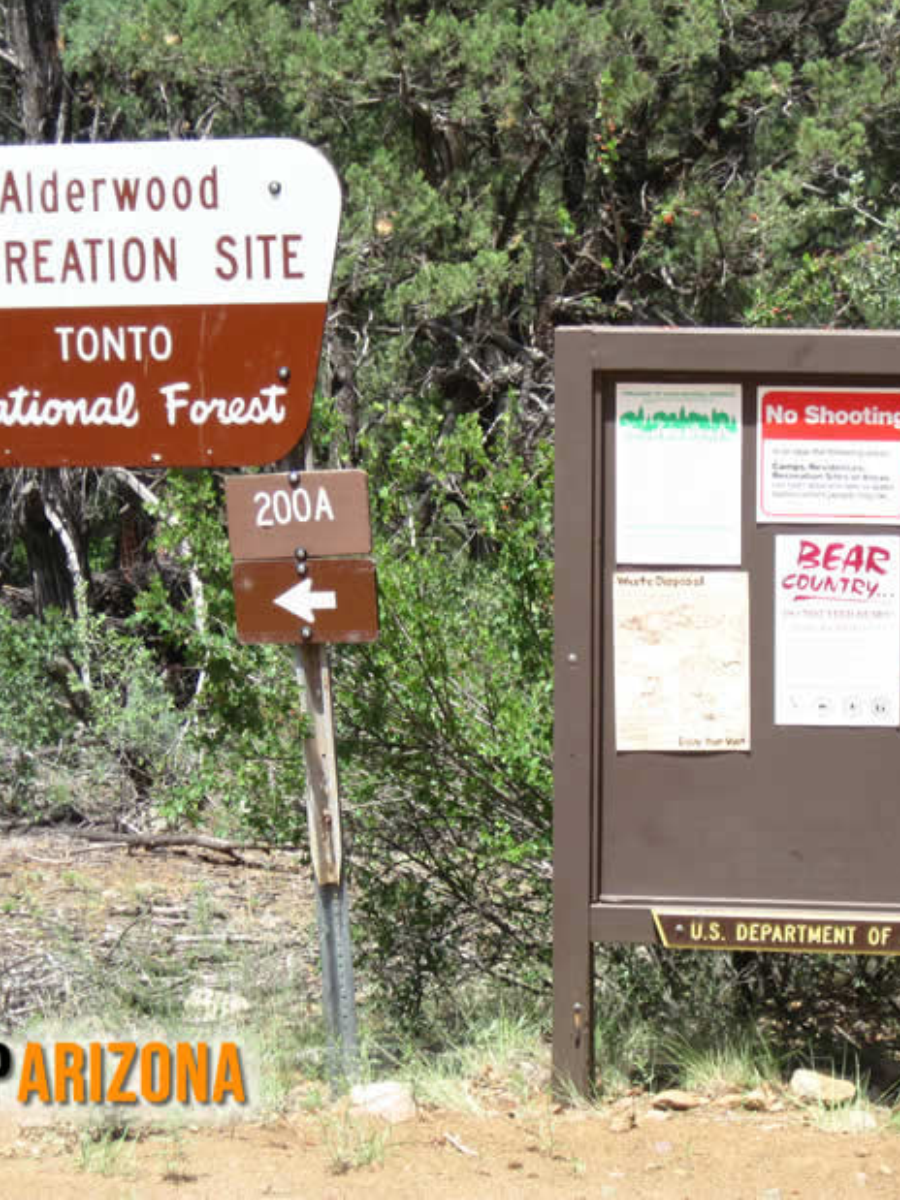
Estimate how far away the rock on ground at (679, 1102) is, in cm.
480.1
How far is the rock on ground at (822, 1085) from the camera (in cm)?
480.1
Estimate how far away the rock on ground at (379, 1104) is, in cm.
469.5
